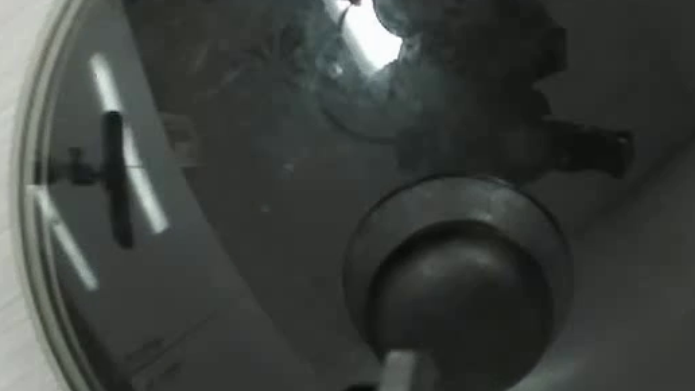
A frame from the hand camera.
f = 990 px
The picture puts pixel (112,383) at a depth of 0.317 m.
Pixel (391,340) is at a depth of 0.252 m.
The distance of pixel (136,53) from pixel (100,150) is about 0.030 m.
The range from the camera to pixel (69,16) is 0.272 m.
